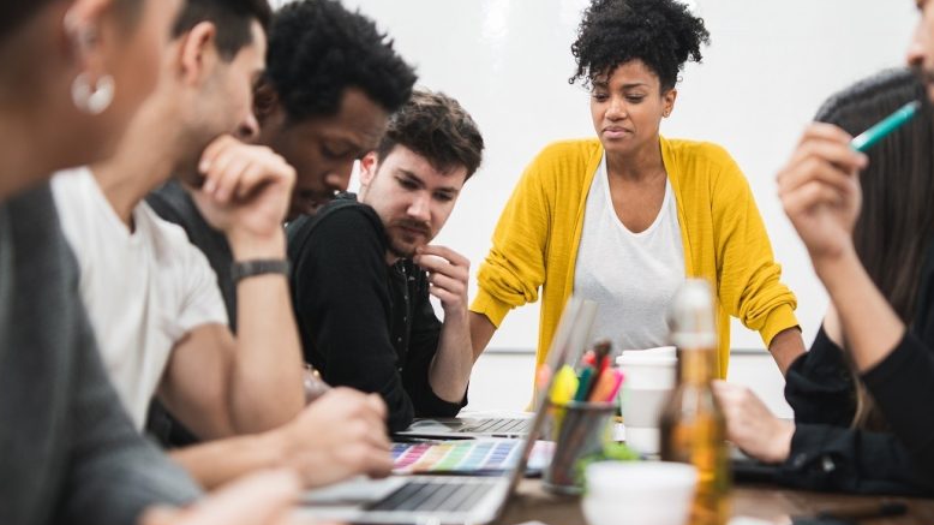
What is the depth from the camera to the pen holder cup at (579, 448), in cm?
124.8
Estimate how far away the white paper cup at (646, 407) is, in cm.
143.9
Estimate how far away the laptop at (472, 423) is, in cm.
196.1
